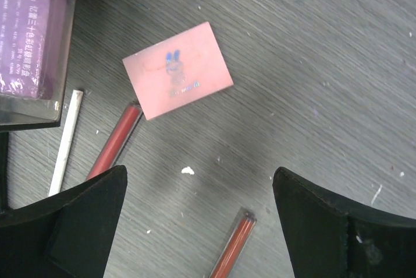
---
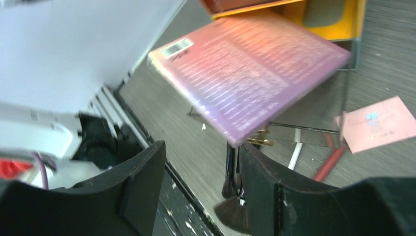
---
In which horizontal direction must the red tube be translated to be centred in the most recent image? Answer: Left.
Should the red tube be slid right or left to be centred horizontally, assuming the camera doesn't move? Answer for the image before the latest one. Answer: Right.
